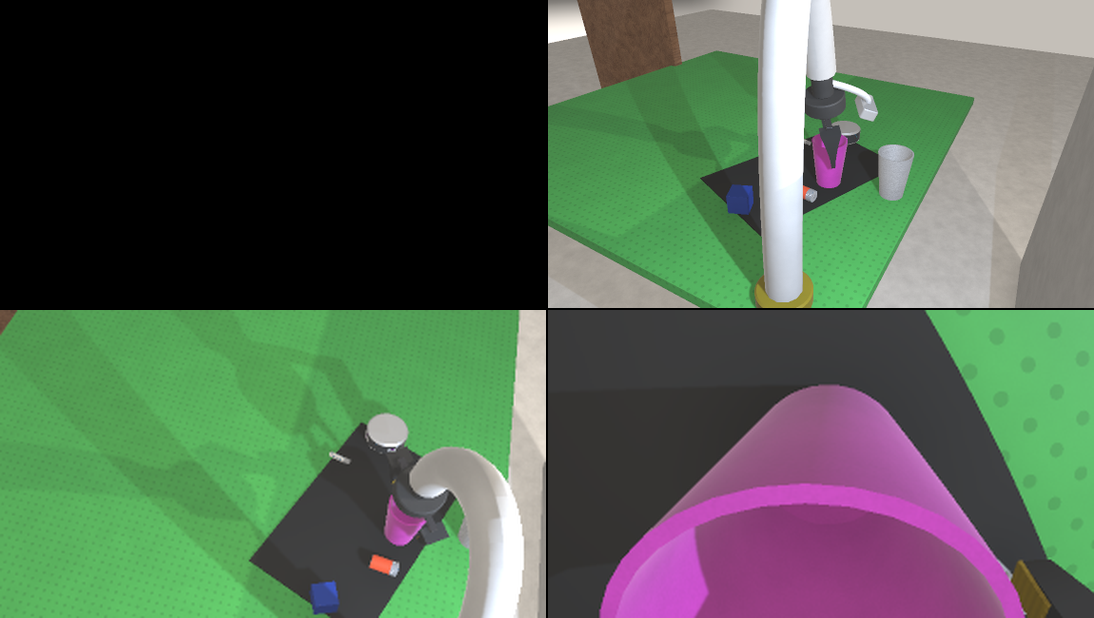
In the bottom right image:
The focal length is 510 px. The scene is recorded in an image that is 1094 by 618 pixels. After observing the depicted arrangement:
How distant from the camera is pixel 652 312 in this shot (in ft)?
0.538

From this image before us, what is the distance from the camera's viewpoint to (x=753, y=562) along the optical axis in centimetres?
15.3

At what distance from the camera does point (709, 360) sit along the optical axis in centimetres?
17.0

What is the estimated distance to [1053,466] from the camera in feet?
0.601

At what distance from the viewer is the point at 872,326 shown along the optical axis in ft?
0.539

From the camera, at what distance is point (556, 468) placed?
7.42 inches

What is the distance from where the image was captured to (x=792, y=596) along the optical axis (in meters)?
0.152

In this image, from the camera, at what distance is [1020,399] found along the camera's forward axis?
174 mm
